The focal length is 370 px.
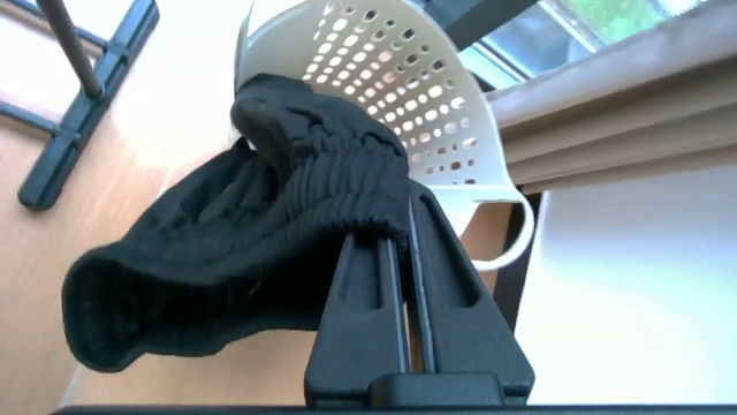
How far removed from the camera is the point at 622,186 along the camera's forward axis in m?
0.92

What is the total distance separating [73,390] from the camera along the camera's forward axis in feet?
1.81

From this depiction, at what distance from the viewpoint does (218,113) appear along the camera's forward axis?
666 millimetres

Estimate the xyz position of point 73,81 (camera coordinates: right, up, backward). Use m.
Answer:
(-0.453, 0.195, -0.566)

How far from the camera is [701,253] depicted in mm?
720

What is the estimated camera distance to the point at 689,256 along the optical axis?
0.73m

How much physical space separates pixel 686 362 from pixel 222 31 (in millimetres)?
1037

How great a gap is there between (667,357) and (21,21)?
4.010ft

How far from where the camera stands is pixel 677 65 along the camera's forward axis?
52.7cm

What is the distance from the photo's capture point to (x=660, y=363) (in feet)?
2.30

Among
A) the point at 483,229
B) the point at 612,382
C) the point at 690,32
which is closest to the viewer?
the point at 690,32

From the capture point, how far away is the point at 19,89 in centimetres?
53.4

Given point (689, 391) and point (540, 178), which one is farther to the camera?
point (540, 178)

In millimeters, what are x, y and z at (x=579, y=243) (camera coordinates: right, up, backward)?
(545, -91, -945)

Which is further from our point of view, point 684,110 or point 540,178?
point 540,178

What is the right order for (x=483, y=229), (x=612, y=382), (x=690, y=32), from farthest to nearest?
(x=483, y=229) → (x=612, y=382) → (x=690, y=32)

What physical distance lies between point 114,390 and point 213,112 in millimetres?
481

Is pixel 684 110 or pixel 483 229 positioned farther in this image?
pixel 483 229

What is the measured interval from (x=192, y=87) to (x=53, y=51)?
0.642 ft

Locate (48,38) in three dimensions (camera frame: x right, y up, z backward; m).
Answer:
(-0.480, 0.256, -0.553)

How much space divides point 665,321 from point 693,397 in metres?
0.14

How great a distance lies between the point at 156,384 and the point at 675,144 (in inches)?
39.46

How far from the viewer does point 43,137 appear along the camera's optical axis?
0.55 meters
